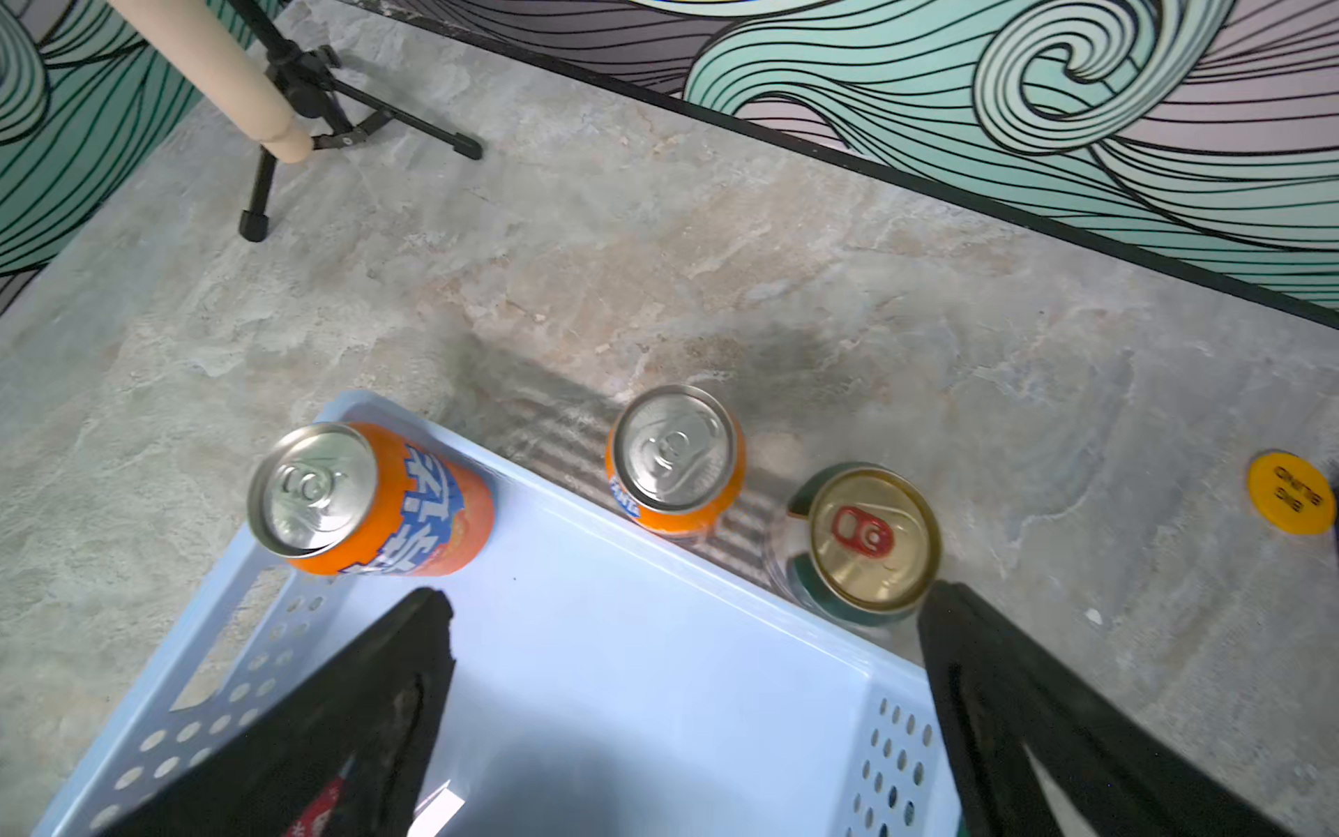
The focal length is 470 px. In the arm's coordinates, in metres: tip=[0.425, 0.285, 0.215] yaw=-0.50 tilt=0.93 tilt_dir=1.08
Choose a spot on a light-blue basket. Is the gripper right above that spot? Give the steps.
Light-blue basket: at (657, 702)
Spot straight below the gripper: (685, 674)
Gap right in the image ≈ -0.015 m
Gap up in the image ≈ -0.013 m
Image right, in the arm's axes = (cos(yaw), sin(yaw)) = (cos(-0.50), sin(-0.50)) = (0.878, -0.479)
Image up, in the arm's axes = (-sin(yaw), cos(yaw)) = (0.479, 0.878)
Move = gap right * image right + gap up * image up = -0.015 * (0.878, -0.479) + (-0.013) * (0.479, 0.878) = (-0.019, -0.004) m
Goal = tip + move = (0.425, 0.285) + (-0.019, -0.004) = (0.406, 0.281) m
Length of the move = sqrt((-0.019)^2 + (-0.004)^2) = 0.019 m
Lined up (within 0.02 m)? 0.019 < 0.02, so yes
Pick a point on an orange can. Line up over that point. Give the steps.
Orange can: at (356, 503)
Spot straight below the gripper: (685, 674)
Gap right in the image ≈ -0.137 m
Gap up in the image ≈ 0.059 m
Image right, in the arm's axes = (cos(yaw), sin(yaw)) = (cos(-0.50), sin(-0.50)) = (0.878, -0.479)
Image up, in the arm's axes = (-sin(yaw), cos(yaw)) = (0.479, 0.878)
Move = gap right * image right + gap up * image up = -0.137 * (0.878, -0.479) + 0.059 * (0.479, 0.878) = (-0.092, 0.117) m
Goal = tip + move = (0.425, 0.285) + (-0.092, 0.117) = (0.333, 0.402) m
Length of the move = sqrt((-0.092)^2 + 0.117^2) = 0.149 m
Lined up already (within 0.02 m)? 0.149 >= 0.02, so no
